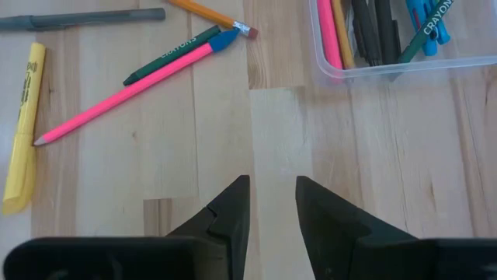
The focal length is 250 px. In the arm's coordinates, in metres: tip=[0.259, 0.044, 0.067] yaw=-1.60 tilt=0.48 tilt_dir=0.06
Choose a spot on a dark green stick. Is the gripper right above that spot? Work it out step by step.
Dark green stick: pixel (430, 24)
Spot straight below the gripper: (268, 179)
Offset right in the image ≈ 0.118 m
Offset up in the image ≈ 0.110 m
Image right, in the arm's axes = (cos(yaw), sin(yaw)) = (cos(-1.60), sin(-1.60)) = (-0.029, -1.000)
Image up, in the arm's axes = (-sin(yaw), cos(yaw)) = (1.000, -0.029)
Move = offset right · image right + offset up · image up = 0.118 · (-0.029, -1.000) + 0.110 · (1.000, -0.029) = (0.107, -0.121) m
Target = tip + move = (0.259, 0.044) + (0.107, -0.121) = (0.366, -0.077) m
Distance to move = √(0.107² + (-0.121)²) = 0.162 m
Lined up (within 0.02 m)? 0.162 ≥ 0.02, so no
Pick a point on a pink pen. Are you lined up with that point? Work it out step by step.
Pink pen: pixel (221, 40)
Spot straight below the gripper: (268, 179)
Offset right in the image ≈ -0.035 m
Offset up in the image ≈ 0.109 m
Image right, in the arm's axes = (cos(yaw), sin(yaw)) = (cos(-1.60), sin(-1.60)) = (-0.029, -1.000)
Image up, in the arm's axes = (-sin(yaw), cos(yaw)) = (1.000, -0.029)
Move = offset right · image right + offset up · image up = -0.035 · (-0.029, -1.000) + 0.109 · (1.000, -0.029) = (0.110, 0.032) m
Target = tip + move = (0.259, 0.044) + (0.110, 0.032) = (0.369, 0.076) m
Distance to move = √(0.110² + 0.032²) = 0.115 m
Lined up (within 0.02 m)? 0.115 ≥ 0.02, so no
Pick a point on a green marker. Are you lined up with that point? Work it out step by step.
Green marker: pixel (199, 40)
Spot straight below the gripper: (268, 179)
Offset right in the image ≈ -0.054 m
Offset up in the image ≈ 0.109 m
Image right, in the arm's axes = (cos(yaw), sin(yaw)) = (cos(-1.60), sin(-1.60)) = (-0.029, -1.000)
Image up, in the arm's axes = (-sin(yaw), cos(yaw)) = (1.000, -0.029)
Move = offset right · image right + offset up · image up = -0.054 · (-0.029, -1.000) + 0.109 · (1.000, -0.029) = (0.111, 0.051) m
Target = tip + move = (0.259, 0.044) + (0.111, 0.051) = (0.370, 0.095) m
Distance to move = √(0.111² + 0.051²) = 0.122 m
Lined up (within 0.02 m)? 0.122 ≥ 0.02, so no
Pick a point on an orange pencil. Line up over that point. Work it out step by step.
Orange pencil: pixel (249, 29)
Spot straight below the gripper: (268, 179)
Offset right in the image ≈ -0.013 m
Offset up in the image ≈ 0.118 m
Image right, in the arm's axes = (cos(yaw), sin(yaw)) = (cos(-1.60), sin(-1.60)) = (-0.029, -1.000)
Image up, in the arm's axes = (-sin(yaw), cos(yaw)) = (1.000, -0.029)
Move = offset right · image right + offset up · image up = -0.013 · (-0.029, -1.000) + 0.118 · (1.000, -0.029) = (0.118, 0.010) m
Target = tip + move = (0.259, 0.044) + (0.118, 0.010) = (0.377, 0.054) m
Distance to move = √(0.118² + 0.010²) = 0.118 m
Lined up before the move (within 0.02 m)? 0.118 ≥ 0.02, so no
